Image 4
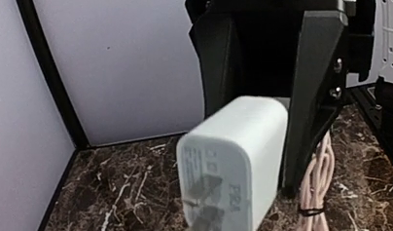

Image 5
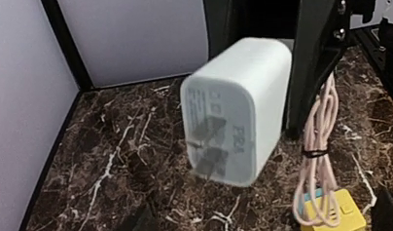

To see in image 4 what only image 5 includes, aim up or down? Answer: down
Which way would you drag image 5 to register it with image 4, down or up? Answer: down
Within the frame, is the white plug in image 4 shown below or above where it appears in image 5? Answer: below
